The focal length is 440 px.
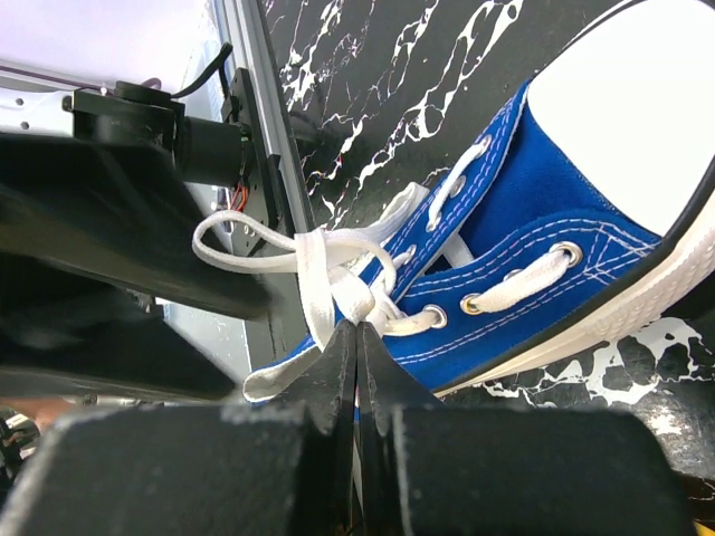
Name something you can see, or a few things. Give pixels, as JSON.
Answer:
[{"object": "white lace", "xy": [318, 279]}]

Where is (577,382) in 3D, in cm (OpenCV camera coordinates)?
(8.5, 4.4, 17.2)

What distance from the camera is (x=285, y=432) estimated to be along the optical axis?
0.041m

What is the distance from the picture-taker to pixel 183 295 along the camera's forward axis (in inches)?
5.29

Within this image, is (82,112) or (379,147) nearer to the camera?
(379,147)

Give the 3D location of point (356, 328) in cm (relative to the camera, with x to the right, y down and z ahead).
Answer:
(-0.2, 1.7, 13.5)

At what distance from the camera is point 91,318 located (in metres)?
0.169

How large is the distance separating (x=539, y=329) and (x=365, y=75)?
21.4cm

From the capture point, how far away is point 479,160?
15.3 cm

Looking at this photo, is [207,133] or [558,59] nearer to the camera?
[558,59]

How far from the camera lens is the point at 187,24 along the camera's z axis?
627 millimetres

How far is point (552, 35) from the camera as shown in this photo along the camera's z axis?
0.597 feet

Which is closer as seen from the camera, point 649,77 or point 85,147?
point 649,77

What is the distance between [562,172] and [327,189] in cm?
22.0

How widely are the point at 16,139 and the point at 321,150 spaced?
0.233 meters

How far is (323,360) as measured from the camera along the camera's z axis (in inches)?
4.10

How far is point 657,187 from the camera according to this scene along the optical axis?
0.117 m
